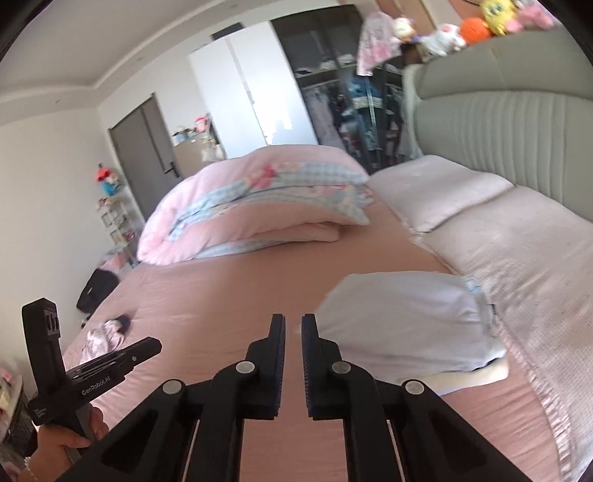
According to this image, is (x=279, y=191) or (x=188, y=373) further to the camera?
(x=279, y=191)

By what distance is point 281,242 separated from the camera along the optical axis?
2.609 feet

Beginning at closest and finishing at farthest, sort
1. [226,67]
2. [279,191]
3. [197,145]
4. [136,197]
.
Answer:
[279,191], [226,67], [197,145], [136,197]

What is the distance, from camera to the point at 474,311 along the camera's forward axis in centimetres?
21.4

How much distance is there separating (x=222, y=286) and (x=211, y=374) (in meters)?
0.34

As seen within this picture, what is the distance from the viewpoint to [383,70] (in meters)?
1.53

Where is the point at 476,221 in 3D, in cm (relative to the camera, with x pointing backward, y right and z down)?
(-45.0, 43.1, -5.6)

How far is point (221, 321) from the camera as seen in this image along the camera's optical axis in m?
0.54

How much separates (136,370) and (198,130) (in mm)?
2046

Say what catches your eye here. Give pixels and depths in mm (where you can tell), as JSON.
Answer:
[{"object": "white pillow", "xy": [527, 268]}, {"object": "crumpled garment", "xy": [102, 336], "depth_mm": 553}]

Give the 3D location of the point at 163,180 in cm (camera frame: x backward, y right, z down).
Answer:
(-240.5, -154.7, -73.1)

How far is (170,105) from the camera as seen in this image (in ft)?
6.49

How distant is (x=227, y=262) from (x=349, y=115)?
5.179 feet

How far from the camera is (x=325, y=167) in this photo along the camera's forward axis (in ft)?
2.27

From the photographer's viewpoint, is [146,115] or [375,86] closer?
[375,86]

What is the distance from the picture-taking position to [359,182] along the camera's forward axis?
27.97 inches

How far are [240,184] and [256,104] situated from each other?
131.7cm

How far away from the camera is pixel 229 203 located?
0.79 meters
